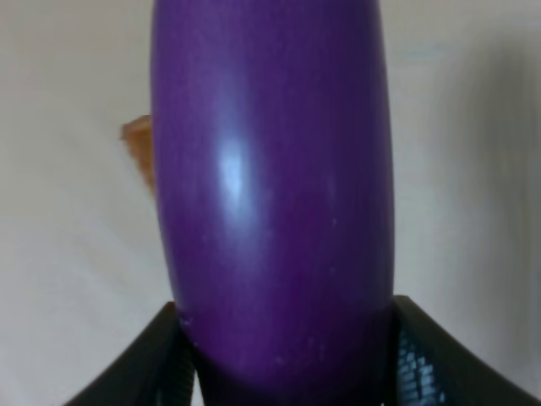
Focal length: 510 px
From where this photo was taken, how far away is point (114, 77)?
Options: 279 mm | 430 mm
279 mm
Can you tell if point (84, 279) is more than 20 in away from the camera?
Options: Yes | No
No
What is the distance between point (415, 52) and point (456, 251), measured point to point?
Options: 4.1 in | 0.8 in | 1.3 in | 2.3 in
4.1 in
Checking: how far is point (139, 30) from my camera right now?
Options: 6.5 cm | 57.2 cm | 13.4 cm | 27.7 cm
27.7 cm
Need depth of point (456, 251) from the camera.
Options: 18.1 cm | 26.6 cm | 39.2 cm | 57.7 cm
26.6 cm
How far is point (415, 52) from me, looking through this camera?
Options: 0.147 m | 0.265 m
0.265 m
